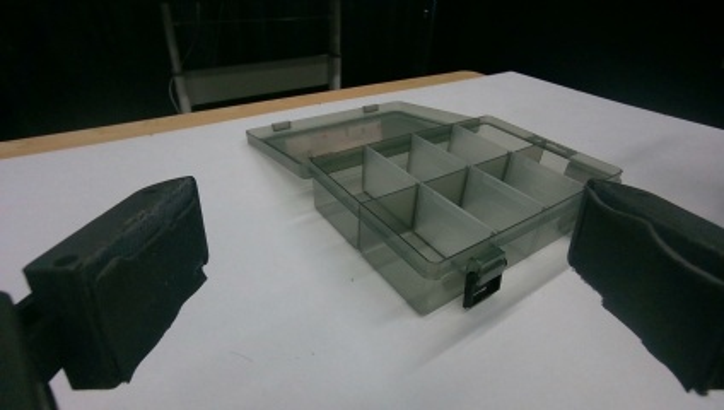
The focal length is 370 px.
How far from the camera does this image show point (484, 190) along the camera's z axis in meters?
0.261

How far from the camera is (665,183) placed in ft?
1.157

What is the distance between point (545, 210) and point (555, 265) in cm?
4.8

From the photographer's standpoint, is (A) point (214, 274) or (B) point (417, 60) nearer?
(A) point (214, 274)

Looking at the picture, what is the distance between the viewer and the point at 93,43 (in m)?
0.985

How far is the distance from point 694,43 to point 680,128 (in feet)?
1.153

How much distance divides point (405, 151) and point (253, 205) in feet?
0.432

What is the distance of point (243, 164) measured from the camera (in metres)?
0.342

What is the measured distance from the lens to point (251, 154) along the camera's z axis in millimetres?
362

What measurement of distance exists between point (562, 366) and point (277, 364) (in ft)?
0.461

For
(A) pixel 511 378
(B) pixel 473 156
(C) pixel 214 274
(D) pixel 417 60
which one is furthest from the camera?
(D) pixel 417 60

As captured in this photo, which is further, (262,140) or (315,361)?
(262,140)

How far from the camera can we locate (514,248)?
0.227 metres

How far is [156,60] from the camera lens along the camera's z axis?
1065 mm

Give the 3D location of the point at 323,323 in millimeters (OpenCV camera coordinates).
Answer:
(-21, 63, 198)

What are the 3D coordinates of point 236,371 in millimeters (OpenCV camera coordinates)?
(-59, 78, 173)

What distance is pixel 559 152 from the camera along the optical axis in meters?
0.305

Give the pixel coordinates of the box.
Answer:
(444,197)
